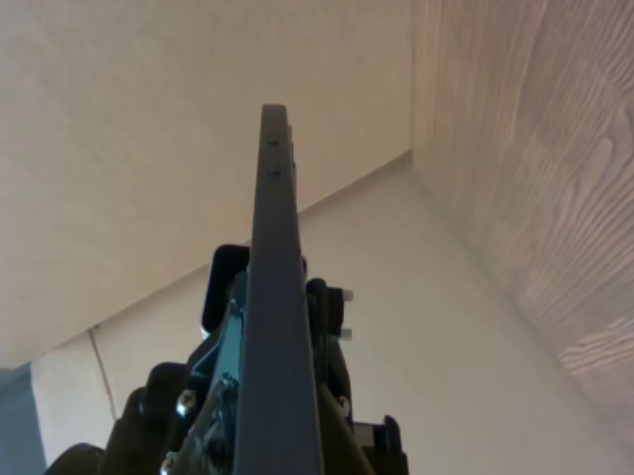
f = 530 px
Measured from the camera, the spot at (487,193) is 70.8 centimeters away.
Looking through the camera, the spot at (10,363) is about 83.3 centimeters away.
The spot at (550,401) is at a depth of 82.3 centimeters.
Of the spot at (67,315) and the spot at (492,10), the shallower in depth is the spot at (492,10).
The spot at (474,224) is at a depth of 83.2 centimeters.
